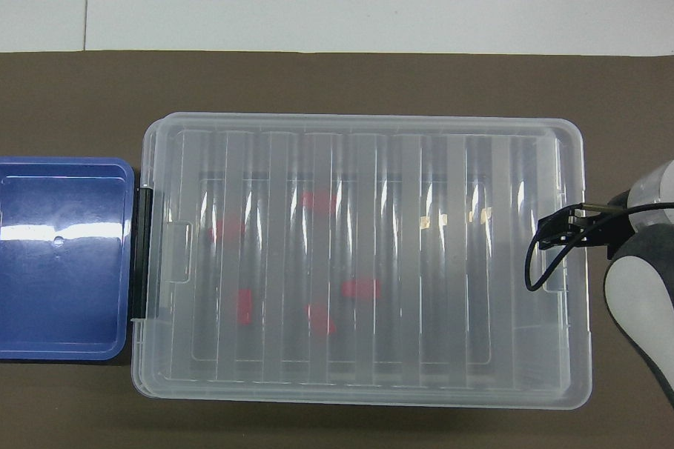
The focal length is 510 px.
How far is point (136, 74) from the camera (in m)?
0.893
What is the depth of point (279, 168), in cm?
69.6
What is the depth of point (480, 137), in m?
0.706
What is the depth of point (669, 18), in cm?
91.7
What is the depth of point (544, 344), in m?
0.663
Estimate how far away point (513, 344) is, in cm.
65.9
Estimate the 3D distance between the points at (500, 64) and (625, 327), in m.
0.649
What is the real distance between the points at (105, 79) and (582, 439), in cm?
100.5
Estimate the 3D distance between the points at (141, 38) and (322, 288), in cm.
58.0
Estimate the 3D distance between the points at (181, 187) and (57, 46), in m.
0.441
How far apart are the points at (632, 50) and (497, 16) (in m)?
0.246
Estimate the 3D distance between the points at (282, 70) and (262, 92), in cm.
5.3
